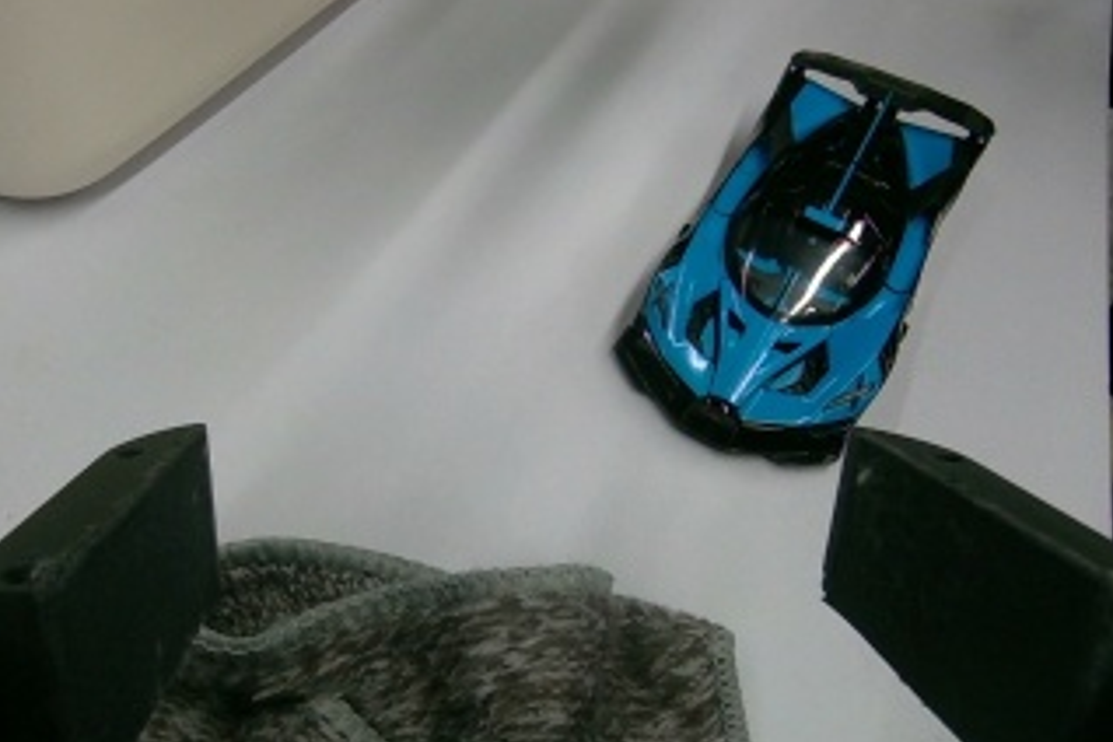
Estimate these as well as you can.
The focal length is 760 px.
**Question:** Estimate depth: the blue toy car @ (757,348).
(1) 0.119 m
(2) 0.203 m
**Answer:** 2

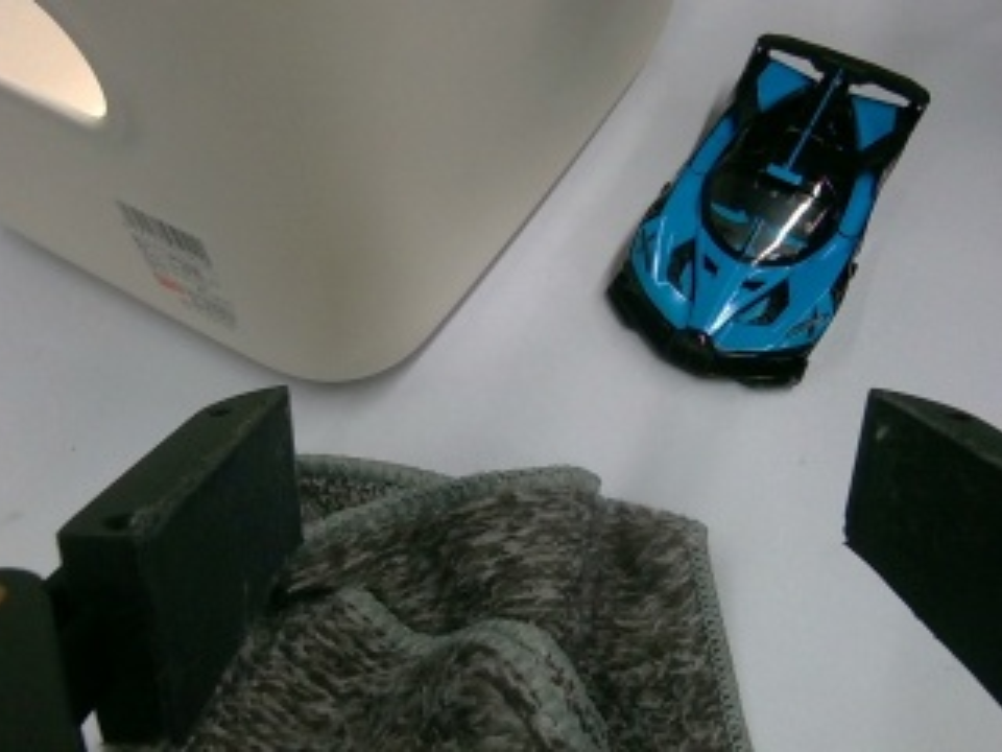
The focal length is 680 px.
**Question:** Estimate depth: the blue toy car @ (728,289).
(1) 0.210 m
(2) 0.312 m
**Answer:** 1

